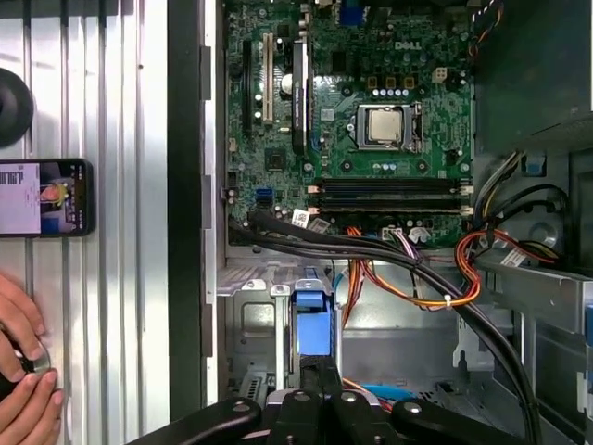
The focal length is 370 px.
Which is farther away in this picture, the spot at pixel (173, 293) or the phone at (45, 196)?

phone at (45, 196)

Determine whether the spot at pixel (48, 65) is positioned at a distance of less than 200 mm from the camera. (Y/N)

N

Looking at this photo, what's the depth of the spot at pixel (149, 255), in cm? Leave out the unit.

38.5

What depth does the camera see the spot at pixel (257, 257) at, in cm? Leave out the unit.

37.2

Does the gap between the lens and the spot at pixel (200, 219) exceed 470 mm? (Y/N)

N

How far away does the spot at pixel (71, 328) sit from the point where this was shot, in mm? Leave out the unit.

386

